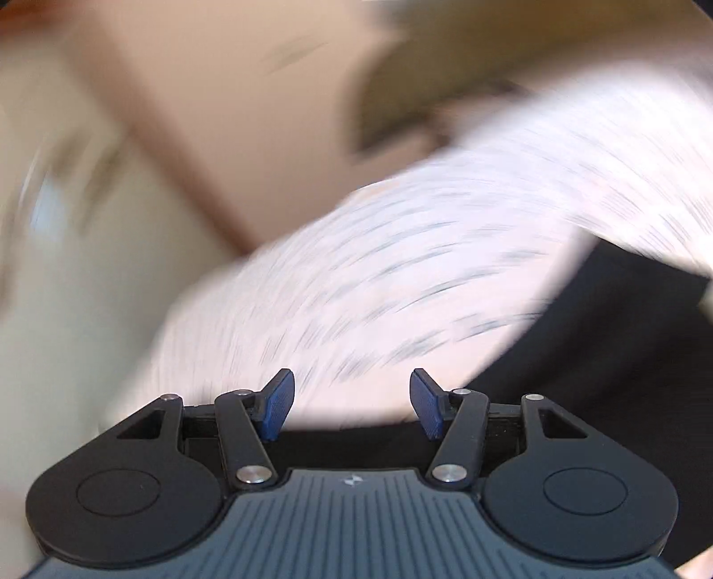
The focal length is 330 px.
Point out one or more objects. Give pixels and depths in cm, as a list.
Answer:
- pants [624,356]: 15.0 cm
- sheet [401,289]: 33.7 cm

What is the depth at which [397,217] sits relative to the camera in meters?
0.46

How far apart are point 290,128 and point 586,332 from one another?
4.497 feet

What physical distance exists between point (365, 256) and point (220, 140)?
1.26 metres

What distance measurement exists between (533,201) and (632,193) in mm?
111

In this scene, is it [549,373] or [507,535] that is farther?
[549,373]

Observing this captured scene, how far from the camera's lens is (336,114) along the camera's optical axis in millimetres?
1192

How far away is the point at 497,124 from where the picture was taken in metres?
0.50

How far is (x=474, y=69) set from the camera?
37.95 inches

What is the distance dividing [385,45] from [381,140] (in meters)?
0.40

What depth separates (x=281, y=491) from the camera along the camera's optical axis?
5.2 centimetres

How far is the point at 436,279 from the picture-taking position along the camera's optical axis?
12.39 inches

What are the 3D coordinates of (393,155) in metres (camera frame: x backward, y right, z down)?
(-1.277, 0.154, -0.602)

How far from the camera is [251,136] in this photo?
1.28m

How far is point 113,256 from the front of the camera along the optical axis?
997 millimetres

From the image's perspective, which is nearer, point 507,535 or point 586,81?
point 507,535

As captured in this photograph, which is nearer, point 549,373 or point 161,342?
point 549,373

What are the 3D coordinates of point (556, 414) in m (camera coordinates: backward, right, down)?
(-0.076, 0.055, 0.031)
